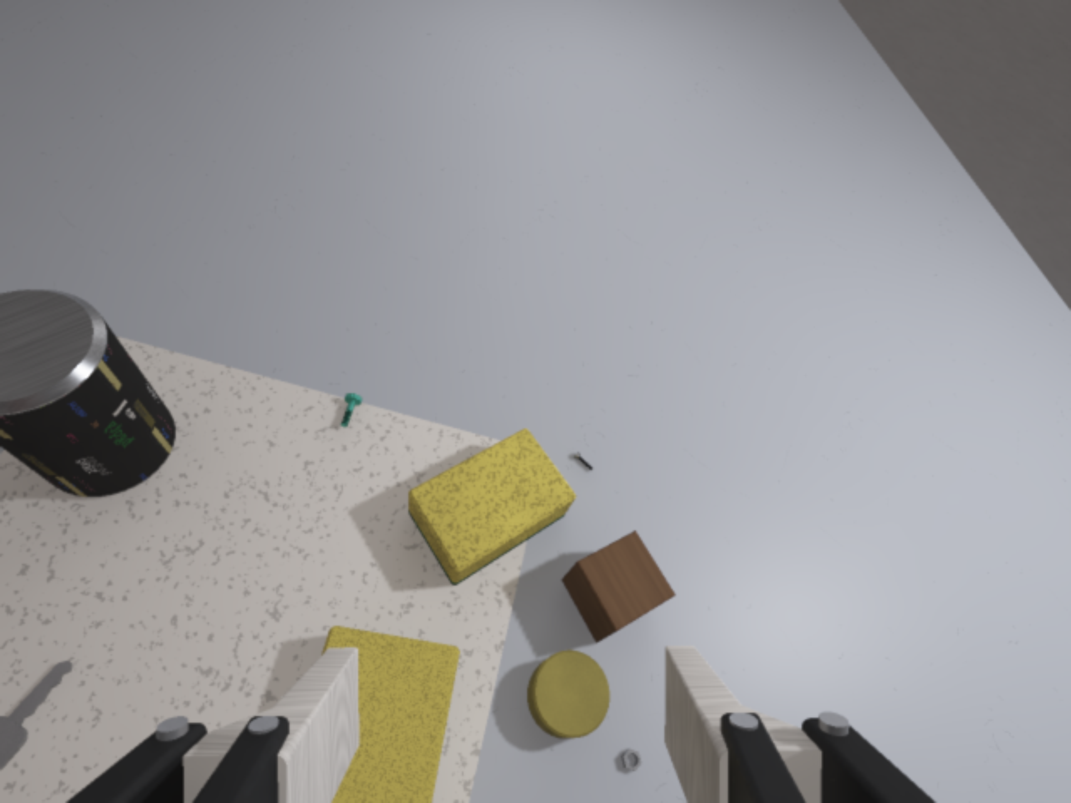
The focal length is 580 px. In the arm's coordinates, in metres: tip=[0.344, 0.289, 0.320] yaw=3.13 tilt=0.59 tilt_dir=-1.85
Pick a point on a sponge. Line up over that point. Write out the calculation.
Sponge: pixel (397, 715)
Going straight down, the gripper lands at: (453, 728)
Gap right in the picture ≈ -0.030 m
Gap up in the picture ≈ 0.006 m
Picture right, in the arm's axes = (cos(yaw), sin(yaw)) = (cos(3.13), sin(3.13)) = (-1.000, 0.012)
Picture up, in the arm's axes = (-sin(yaw), cos(yaw)) = (-0.012, -1.000)
Move = gap right × picture right + gap up × picture up = -0.030 × (-1.000, 0.012) + 0.006 × (-0.012, -1.000) = (0.030, -0.006) m
Target = tip + move = (0.344, 0.289) + (0.030, -0.006) = (0.374, 0.283) m
Distance to move = √(0.030² + (-0.006)²) = 0.031 m
Lined up already (within 0.02 m)? 0.031 ≥ 0.02, so no
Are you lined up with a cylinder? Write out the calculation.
Cylinder: pixel (568, 695)
Going straight down, the gripper lands at: (453, 728)
Gap right in the picture ≈ 0.061 m
Gap up in the picture ≈ 0.016 m
Picture right, in the arm's axes = (cos(yaw), sin(yaw)) = (cos(3.13), sin(3.13)) = (-1.000, 0.012)
Picture up, in the arm's axes = (-sin(yaw), cos(yaw)) = (-0.012, -1.000)
Move = gap right × picture right + gap up × picture up = 0.061 × (-1.000, 0.012) + 0.016 × (-0.012, -1.000) = (-0.061, -0.015) m
Target = tip + move = (0.344, 0.289) + (-0.061, -0.015) = (0.283, 0.274) m
Distance to move = √((-0.061)² + (-0.015)²) = 0.063 m
Lined up (within 0.02 m)? 0.063 ≥ 0.02, so no
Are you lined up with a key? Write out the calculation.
Key: pixel (24, 710)
Going straight down, the gripper lands at: (453, 728)
Gap right in the picture ≈ -0.215 m
Gap up in the picture ≈ 0.009 m
Picture right, in the arm's axes = (cos(yaw), sin(yaw)) = (cos(3.13), sin(3.13)) = (-1.000, 0.012)
Picture up, in the arm's axes = (-sin(yaw), cos(yaw)) = (-0.012, -1.000)
Move = gap right × picture right + gap up × picture up = -0.215 × (-1.000, 0.012) + 0.009 × (-0.012, -1.000) = (0.215, -0.012) m
Target = tip + move = (0.344, 0.289) + (0.215, -0.012) = (0.559, 0.277) m
Distance to move = √(0.215² + (-0.012)²) = 0.215 m
Lined up (within 0.02 m)? 0.215 ≥ 0.02, so no
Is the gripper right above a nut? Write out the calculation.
Nut: pixel (636, 756)
Going straight down, the gripper lands at: (453, 728)
Gap right in the picture ≈ 0.104 m
Gap up in the picture ≈ -0.014 m
Picture right, in the arm's axes = (cos(yaw), sin(yaw)) = (cos(3.13), sin(3.13)) = (-1.000, 0.012)
Picture up, in the arm's axes = (-sin(yaw), cos(yaw)) = (-0.012, -1.000)
Move = gap right × picture right + gap up × picture up = 0.104 × (-1.000, 0.012) + (-0.014) × (-0.012, -1.000) = (-0.104, 0.015) m
Target = tip + move = (0.344, 0.289) + (-0.104, 0.015) = (0.240, 0.304) m
Distance to move = √((-0.104)² + 0.015²) = 0.105 m
Lined up (within 0.02 m)? 0.105 ≥ 0.02, so no
